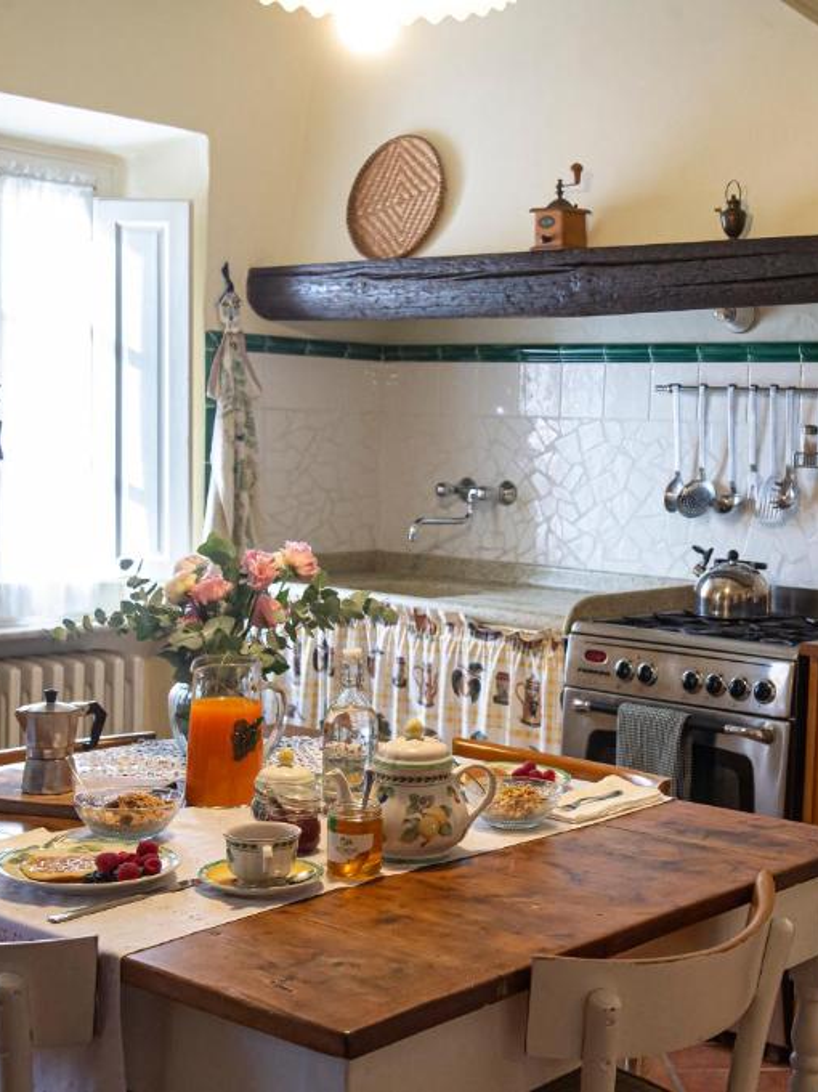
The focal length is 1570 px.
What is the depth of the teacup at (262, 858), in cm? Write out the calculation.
Edges: (225, 855), (298, 855)
Physical size across the line of sight ≈ 9.1 cm
Size in the image = 298 - 225 = 73 px
Depth = focal length × physical size / size in the image = 1570 × 9.1 / 73 = 195.7 cm
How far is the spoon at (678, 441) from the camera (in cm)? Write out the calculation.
Edges: (680, 385), (670, 513)
Physical size across the line of sight ≈ 37.7 cm
Size in the image = √((680 - 670)² + (513 - 385)²) = 128 px
Depth = focal length × physical size / size in the image = 1570 × 37.7 / 128 = 462.4 cm
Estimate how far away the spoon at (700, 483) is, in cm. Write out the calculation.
Edges: (698, 385), (698, 517)
Physical size across the line of sight ≈ 38.3 cm
Size in the image = 517 - 385 = 132 px
Depth = focal length × physical size / size in the image = 1570 × 38.3 / 132 = 455.5 cm
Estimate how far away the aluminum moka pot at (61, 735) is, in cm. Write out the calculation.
Edges: (51, 687), (51, 796)
Physical size across the line of sight ≈ 17.4 cm
Size in the image = 796 - 687 = 109 px
Depth = focal length × physical size / size in the image = 1570 × 17.4 / 109 = 250.6 cm
